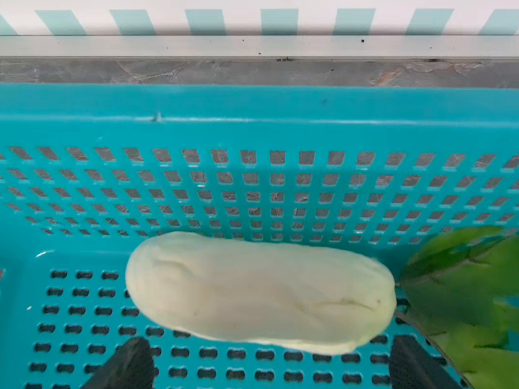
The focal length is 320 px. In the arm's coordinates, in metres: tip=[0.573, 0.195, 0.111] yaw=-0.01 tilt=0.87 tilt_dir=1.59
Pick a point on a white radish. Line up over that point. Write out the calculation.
White radish: pixel (257, 295)
Going straight down, the gripper lands at: (271, 347)
Gap right in the image ≈ -0.006 m
Gap up in the image ≈ 0.019 m
Image right, in the arm's axes = (cos(yaw), sin(yaw)) = (cos(-0.01), sin(-0.01)) = (1.000, -0.010)
Image up, in the arm's axes = (-sin(yaw), cos(yaw)) = (0.010, 1.000)
Move = gap right * image right + gap up * image up = -0.006 * (1.000, -0.010) + 0.019 * (0.010, 1.000) = (-0.006, 0.019) m
New position = tip + move = (0.573, 0.195) + (-0.006, 0.019) = (0.567, 0.214) m
Distance to move = sqrt((-0.006)^2 + 0.019^2) = 0.01992 m
Lined up to begin with (within 0.02 m)? 0.01992 < 0.02, so yes
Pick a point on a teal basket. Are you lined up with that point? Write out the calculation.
Teal basket: pixel (266, 120)
Going straight down, the gripper lands at: (271, 347)
Gap right in the image ≈ 0.000 m
Gap up in the image ≈ 0.065 m
Image right, in the arm's axes = (cos(yaw), sin(yaw)) = (cos(-0.01), sin(-0.01)) = (1.000, -0.010)
Image up, in the arm's axes = (-sin(yaw), cos(yaw)) = (0.010, 1.000)
Move = gap right * image right + gap up * image up = 0.000 * (1.000, -0.010) + 0.065 * (0.010, 1.000) = (0.001, 0.065) m
New position = tip + move = (0.573, 0.195) + (0.001, 0.065) = (0.574, 0.260) m
Distance to move = sqrt(0.001^2 + 0.065^2) = 0.065 m
Lined up (within 0.02 m)? 0.065 >= 0.02, so no
